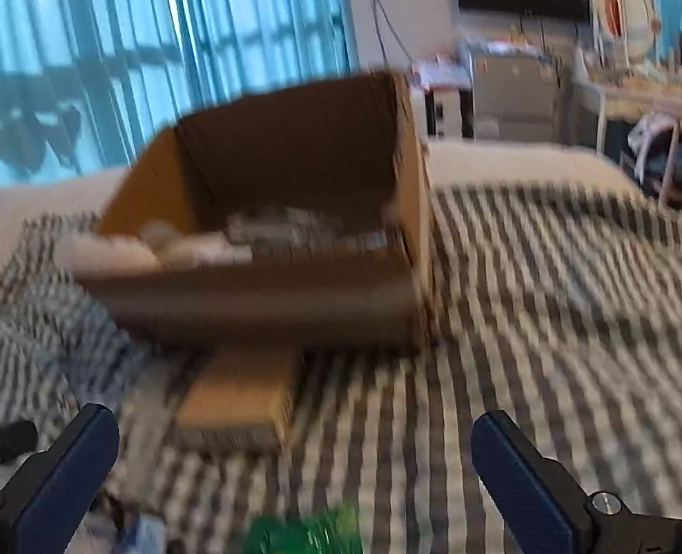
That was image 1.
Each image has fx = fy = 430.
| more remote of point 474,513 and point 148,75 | point 148,75 |
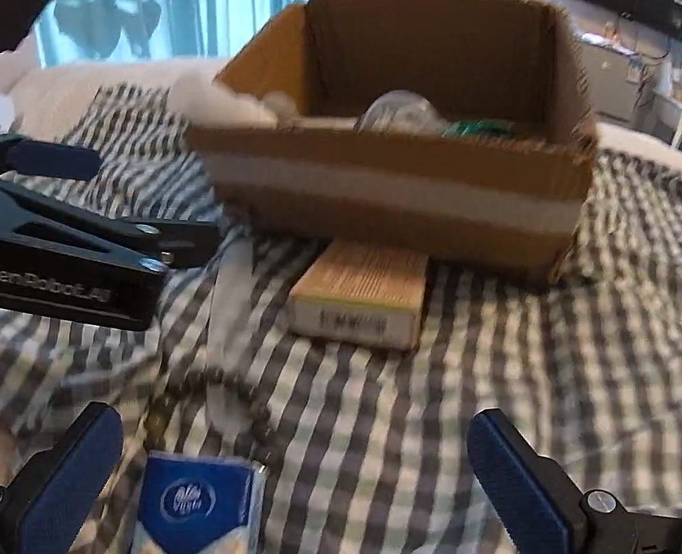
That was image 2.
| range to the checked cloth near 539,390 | 20.8 centimetres |
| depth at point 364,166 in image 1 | 44.6 centimetres |
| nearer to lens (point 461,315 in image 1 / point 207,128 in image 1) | point 461,315 in image 1 |
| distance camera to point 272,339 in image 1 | 31.9 centimetres |
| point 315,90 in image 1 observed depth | 38.2 centimetres |
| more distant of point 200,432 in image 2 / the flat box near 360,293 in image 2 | the flat box near 360,293 in image 2 |
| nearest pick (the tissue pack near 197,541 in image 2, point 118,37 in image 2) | the tissue pack near 197,541 in image 2 |
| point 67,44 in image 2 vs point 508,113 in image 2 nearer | point 508,113 in image 2 |
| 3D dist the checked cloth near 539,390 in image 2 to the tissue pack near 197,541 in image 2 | 18.3 centimetres |
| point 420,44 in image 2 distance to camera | 37.3 centimetres |
